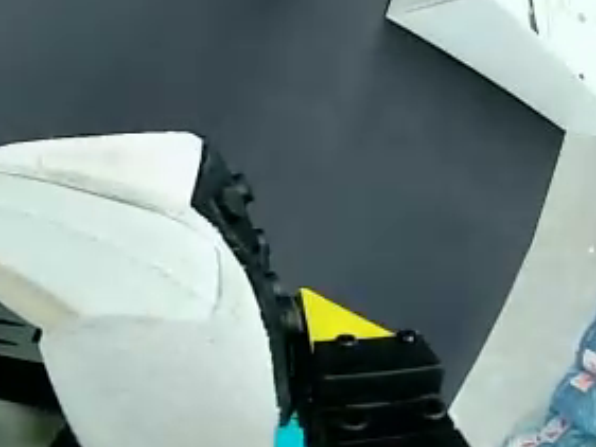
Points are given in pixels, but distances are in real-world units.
Distance of the point at (x=298, y=204) relative to the point at (x=476, y=3)?
Around 228 millimeters, point to point.

Estimate how far the point at (x=531, y=128) lies from the point at (x=544, y=346) in the physical scene.
Somewhere around 1850 millimeters.

Which is the closer of the two, the point at (x=437, y=162) or the point at (x=544, y=346)?
That's the point at (x=437, y=162).

